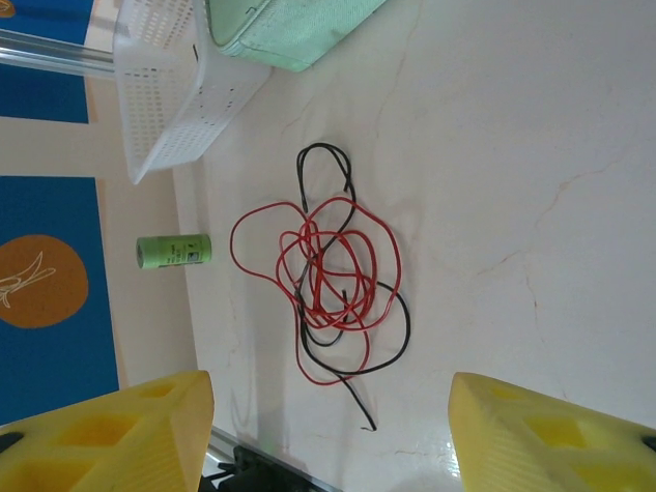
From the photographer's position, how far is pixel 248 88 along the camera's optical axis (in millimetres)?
479

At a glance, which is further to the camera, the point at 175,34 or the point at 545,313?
the point at 175,34

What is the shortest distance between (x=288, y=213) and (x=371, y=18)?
0.22m

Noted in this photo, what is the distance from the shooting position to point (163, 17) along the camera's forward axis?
2.051 ft

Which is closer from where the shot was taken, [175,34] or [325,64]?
[325,64]

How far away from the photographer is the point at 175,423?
0.242 ft

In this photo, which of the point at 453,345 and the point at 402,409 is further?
the point at 402,409

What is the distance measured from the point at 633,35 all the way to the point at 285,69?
0.34 meters

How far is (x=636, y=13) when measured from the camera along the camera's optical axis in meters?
0.21

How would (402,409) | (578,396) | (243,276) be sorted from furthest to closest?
(243,276), (402,409), (578,396)

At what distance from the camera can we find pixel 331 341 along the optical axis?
17.05 inches

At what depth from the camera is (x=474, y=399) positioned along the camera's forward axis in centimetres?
7.9

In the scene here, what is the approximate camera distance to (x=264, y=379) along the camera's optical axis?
56.0 centimetres

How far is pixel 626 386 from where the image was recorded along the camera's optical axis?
0.734ft

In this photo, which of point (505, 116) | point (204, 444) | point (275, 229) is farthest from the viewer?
point (275, 229)

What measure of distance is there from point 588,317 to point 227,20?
0.38 m

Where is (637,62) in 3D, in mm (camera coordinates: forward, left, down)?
(208, -159, -94)

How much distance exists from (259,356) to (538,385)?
0.39 meters

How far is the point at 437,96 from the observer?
30.5 cm

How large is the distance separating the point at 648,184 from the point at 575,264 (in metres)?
0.06

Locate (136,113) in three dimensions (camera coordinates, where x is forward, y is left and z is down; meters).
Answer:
(0.661, 0.314, -0.217)

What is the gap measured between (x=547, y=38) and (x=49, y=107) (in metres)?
0.84

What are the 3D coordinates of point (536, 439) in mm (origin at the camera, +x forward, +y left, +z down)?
(63, -33, 30)
